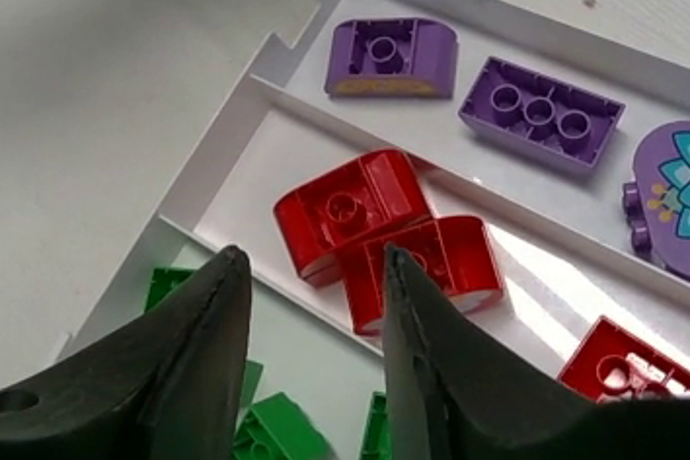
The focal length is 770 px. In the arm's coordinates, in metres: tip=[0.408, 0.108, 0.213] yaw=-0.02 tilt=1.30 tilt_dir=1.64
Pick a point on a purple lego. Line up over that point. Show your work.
Purple lego: at (531, 112)
Going straight down, the gripper lands at: (464, 392)
Error right in the picture: about 0.038 m
Error up in the picture: about 0.117 m
Picture right, in the arm's axes = (cos(yaw), sin(yaw)) = (cos(-0.02), sin(-0.02)) = (1.000, -0.020)
Picture up, in the arm's axes = (-sin(yaw), cos(yaw)) = (0.020, 1.000)
Move = error right * picture right + error up * picture up = 0.038 * (1.000, -0.020) + 0.117 * (0.020, 1.000) = (0.040, 0.116) m
Target = tip + move = (0.408, 0.108) + (0.040, 0.116) = (0.448, 0.224) m
Length of the move = sqrt(0.040^2 + 0.116^2) = 0.123 m
Lined up before the move (within 0.02 m)? 0.123 >= 0.02, so no
